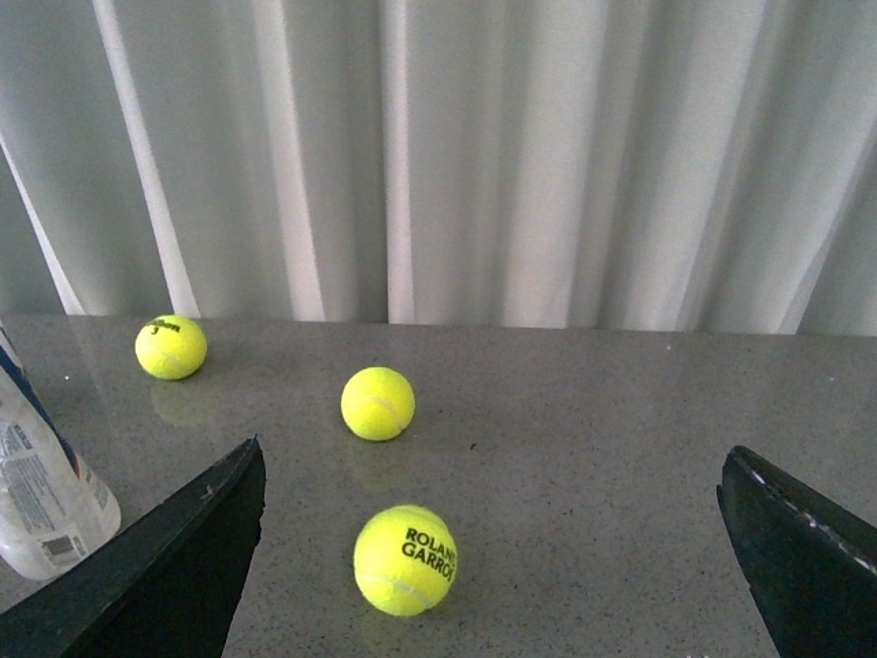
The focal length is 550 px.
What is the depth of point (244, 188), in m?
0.662
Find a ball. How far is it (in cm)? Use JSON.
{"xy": [406, 549], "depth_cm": 33.3}
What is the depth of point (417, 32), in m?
0.538
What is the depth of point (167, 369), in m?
0.562
